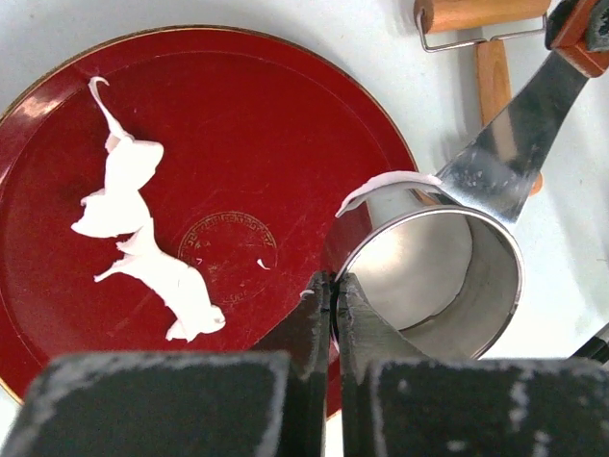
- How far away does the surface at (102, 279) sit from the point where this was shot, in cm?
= 28.9
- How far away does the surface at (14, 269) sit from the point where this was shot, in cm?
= 27.5
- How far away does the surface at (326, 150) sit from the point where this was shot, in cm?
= 30.7
